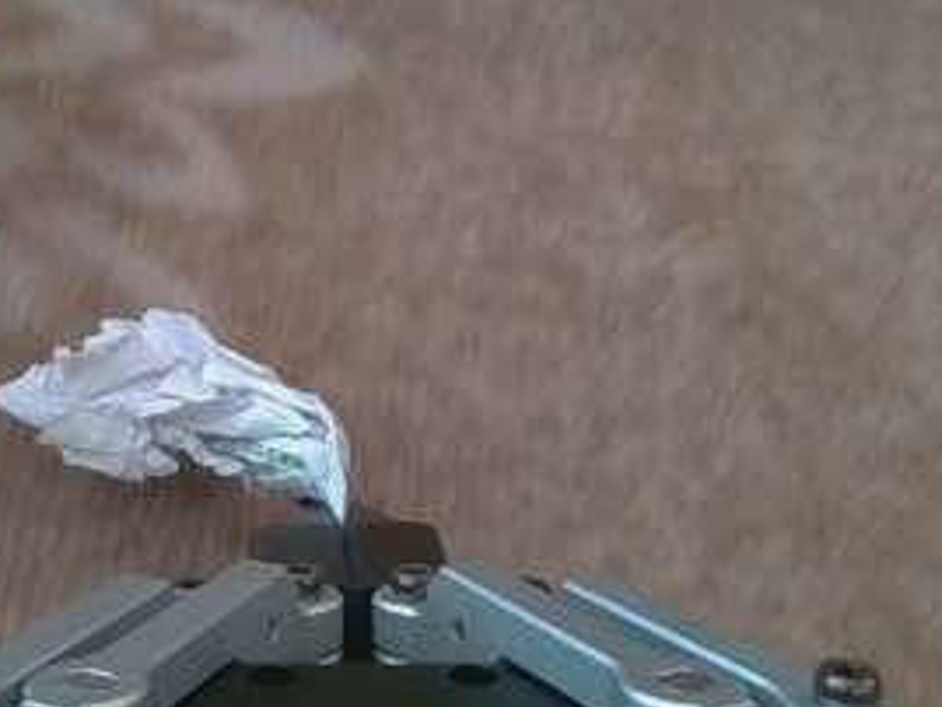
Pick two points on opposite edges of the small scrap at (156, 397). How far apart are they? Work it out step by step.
Actual size ≈ 5.5 cm
Edge pixels: (23, 373), (340, 432)
Size in pixels = √((340 - 23)² + (432 - 373)²) = 322 px
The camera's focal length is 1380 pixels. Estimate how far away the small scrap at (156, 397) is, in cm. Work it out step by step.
Depth = focal length × actual size / size in pixels = 1380 × 5.5 / 322 = 23.6 cm
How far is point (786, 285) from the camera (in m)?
0.292
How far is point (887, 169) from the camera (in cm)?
32.4
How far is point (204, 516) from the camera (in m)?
0.235
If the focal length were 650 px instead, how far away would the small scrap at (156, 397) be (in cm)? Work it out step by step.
Depth = focal length × actual size / size in pixels = 650 × 5.5 / 322 = 11.1 cm
